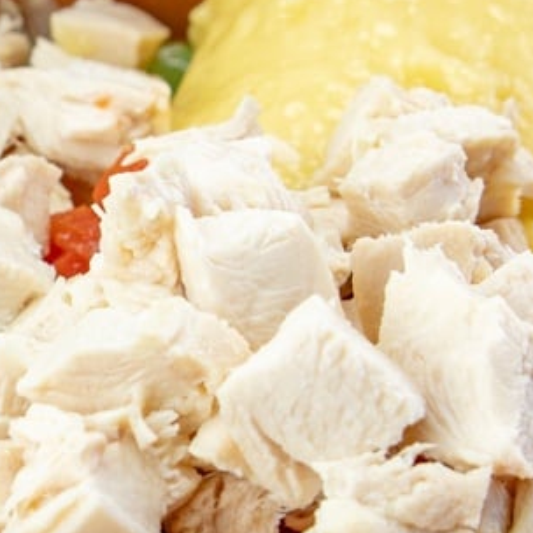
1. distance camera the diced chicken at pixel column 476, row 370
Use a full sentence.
The diced chicken at pixel column 476, row 370 lies at roughly 356 mm from the camera.
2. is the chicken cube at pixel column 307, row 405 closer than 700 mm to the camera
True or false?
True
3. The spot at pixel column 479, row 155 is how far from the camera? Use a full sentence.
The z-distance from the camera to the spot at pixel column 479, row 155 is 412 mm.
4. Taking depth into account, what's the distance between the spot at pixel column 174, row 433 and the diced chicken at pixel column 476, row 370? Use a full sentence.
The estimated distance from the diced chicken at pixel column 476, row 370 to the spot at pixel column 174, row 433 is 37 mm.
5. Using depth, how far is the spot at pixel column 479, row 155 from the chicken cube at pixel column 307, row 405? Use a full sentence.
The distance separating the spot at pixel column 479, row 155 and the chicken cube at pixel column 307, row 405 is roughly 77 mm.
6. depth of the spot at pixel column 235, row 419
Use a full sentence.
Along the camera's viewing axis, the spot at pixel column 235, row 419 is 351 mm out.
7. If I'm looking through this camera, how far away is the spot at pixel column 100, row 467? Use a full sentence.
The estimated depth of the spot at pixel column 100, row 467 from the camera is 349 mm.
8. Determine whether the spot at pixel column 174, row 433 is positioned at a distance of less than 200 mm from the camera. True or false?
False
